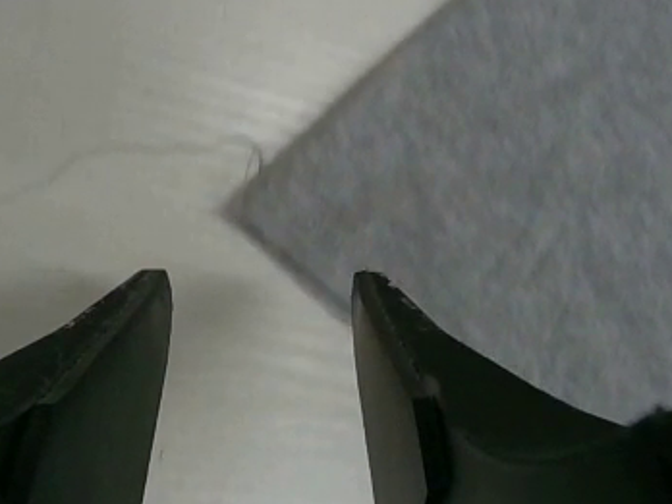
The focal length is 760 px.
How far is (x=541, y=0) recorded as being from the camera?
0.693 ft

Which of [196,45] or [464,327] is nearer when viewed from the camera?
[196,45]

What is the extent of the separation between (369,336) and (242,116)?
3.09 inches

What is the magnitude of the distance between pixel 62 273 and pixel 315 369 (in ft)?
0.222

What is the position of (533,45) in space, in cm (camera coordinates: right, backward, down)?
(5.5, -21.1, -5.8)

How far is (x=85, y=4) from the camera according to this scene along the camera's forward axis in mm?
169

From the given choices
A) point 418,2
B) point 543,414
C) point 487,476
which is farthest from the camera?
point 418,2

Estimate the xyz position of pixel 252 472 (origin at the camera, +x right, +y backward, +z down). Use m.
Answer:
(-0.021, -0.191, 0.055)

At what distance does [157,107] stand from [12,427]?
11.6 centimetres

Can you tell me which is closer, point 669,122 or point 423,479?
point 423,479

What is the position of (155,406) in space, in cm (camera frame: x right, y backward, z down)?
(-3.4, -14.0, 2.9)

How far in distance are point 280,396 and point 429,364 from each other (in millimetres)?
103

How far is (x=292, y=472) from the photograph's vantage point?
19.5 cm

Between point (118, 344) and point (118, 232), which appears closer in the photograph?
point (118, 344)

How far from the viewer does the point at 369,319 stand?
0.421 feet

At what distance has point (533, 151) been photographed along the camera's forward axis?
0.701ft

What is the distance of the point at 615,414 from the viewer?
0.229 meters

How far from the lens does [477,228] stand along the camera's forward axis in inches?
8.22

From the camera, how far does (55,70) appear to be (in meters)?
0.168

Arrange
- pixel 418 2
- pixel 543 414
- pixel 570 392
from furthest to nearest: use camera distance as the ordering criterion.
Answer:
pixel 570 392 > pixel 418 2 > pixel 543 414

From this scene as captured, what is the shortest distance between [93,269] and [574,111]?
0.139 meters

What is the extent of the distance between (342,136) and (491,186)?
0.149ft

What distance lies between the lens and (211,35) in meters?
0.180
